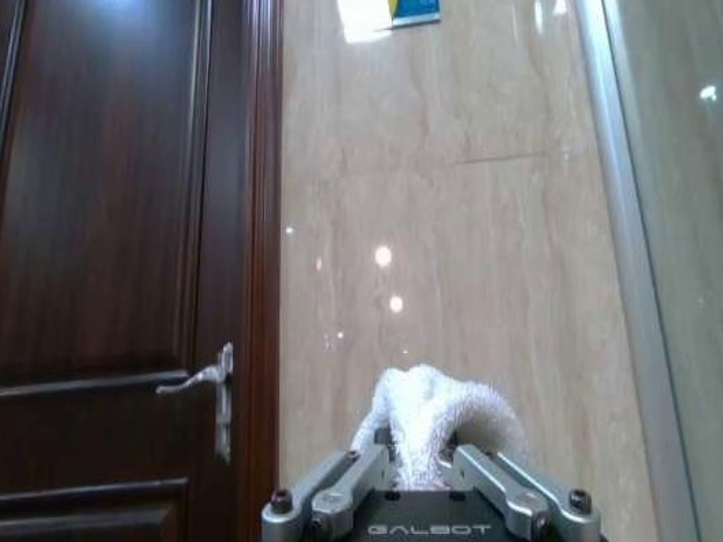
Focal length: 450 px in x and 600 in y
Report the depth value at the glossy wall tiles at (388,255). Measure in inches.
=> 27.2
I want to know how far the spot at pixel (534,11) is from the camera. Measure in inches.
=> 30.1
depth from camera for the spot at pixel (143,171)
Measure in inches.
=> 36.1
Compute the depth of the spot at pixel (200,511) in camera coordinates. Measure in inches.
=> 28.9
